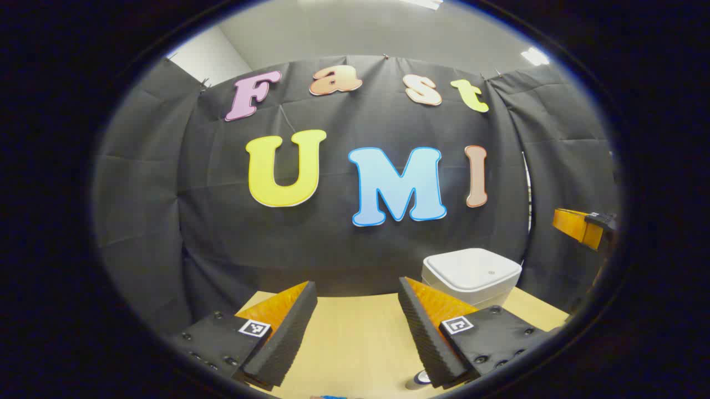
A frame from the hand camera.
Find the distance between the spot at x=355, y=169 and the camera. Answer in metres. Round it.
0.62 metres
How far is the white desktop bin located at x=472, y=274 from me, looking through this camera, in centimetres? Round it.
30 centimetres
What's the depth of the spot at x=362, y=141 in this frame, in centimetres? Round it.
61 centimetres
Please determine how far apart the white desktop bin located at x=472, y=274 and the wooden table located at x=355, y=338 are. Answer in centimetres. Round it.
40 centimetres
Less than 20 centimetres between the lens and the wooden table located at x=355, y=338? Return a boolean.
false
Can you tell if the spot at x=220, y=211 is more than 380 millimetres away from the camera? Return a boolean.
true
